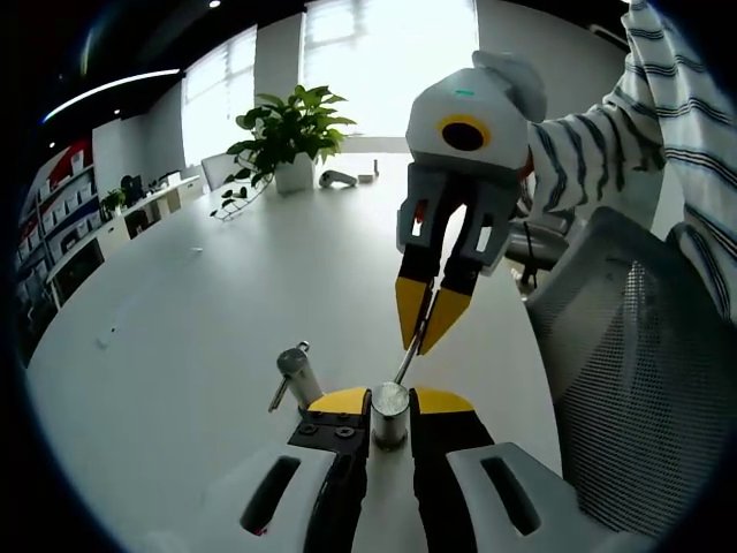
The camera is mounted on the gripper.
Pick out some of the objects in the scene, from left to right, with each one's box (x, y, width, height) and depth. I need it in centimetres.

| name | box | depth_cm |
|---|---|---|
| gray mesh chair | [202, 153, 40, 38] | 114.8 |
| green potted plant | [226, 85, 130, 109] | 57.7 |
| white plant pot | [274, 153, 42, 42] | 68.1 |

